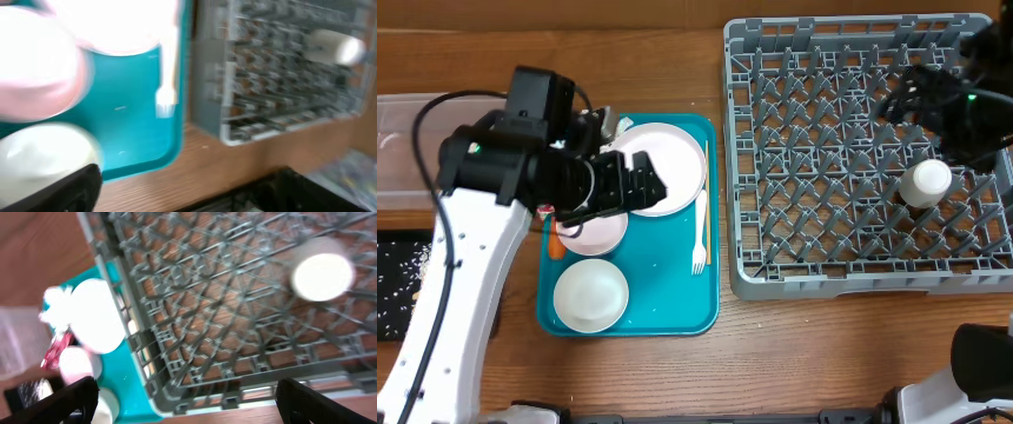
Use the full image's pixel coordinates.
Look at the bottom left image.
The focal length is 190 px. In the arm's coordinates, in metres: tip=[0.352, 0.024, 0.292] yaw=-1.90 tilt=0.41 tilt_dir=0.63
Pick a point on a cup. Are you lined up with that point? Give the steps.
Cup: pixel (322, 271)
Where the gripper would land: (239, 308)
Gap right in the image ≈ 0.096 m
Gap up in the image ≈ 0.063 m
Image right, in the arm's axes = (cos(yaw), sin(yaw)) = (cos(-1.90), sin(-1.90)) = (-0.323, -0.946)
Image up, in the arm's axes = (-sin(yaw), cos(yaw)) = (0.946, -0.323)
Move = gap right * image right + gap up * image up = 0.096 * (-0.323, -0.946) + 0.063 * (0.946, -0.323) = (0.029, -0.111) m
Goal = tip + move = (0.352, 0.024) + (0.029, -0.111) = (0.381, -0.087) m
Distance to move = sqrt(0.029^2 + (-0.111)^2) = 0.115 m
Lined up (within 0.02 m)? 0.115 >= 0.02, so no
